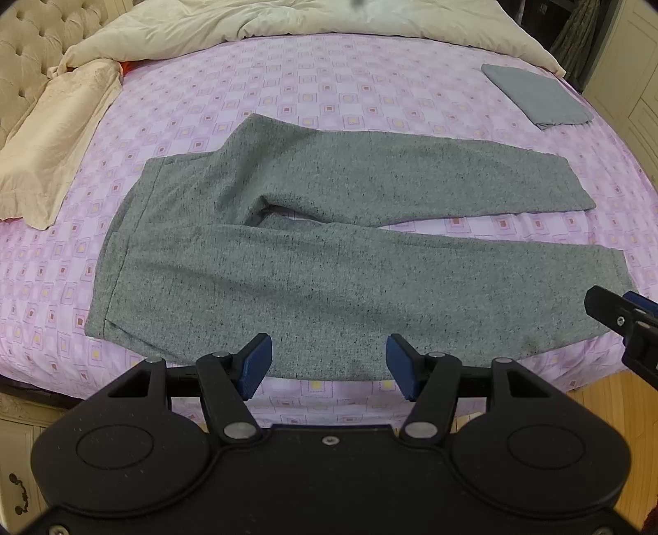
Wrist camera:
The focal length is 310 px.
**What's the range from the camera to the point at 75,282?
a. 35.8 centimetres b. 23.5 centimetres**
a

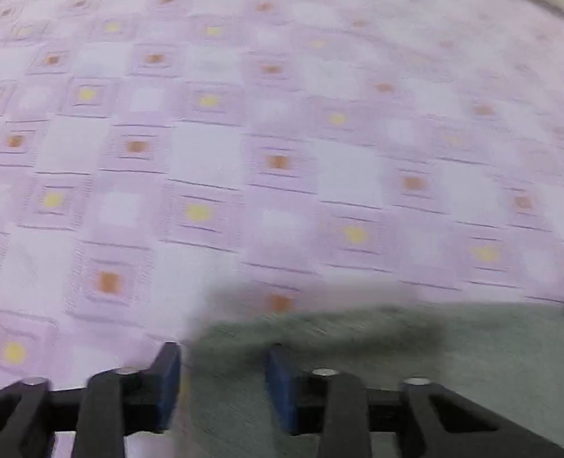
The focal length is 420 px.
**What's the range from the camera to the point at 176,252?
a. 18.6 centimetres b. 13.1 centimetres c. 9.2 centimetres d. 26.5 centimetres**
a

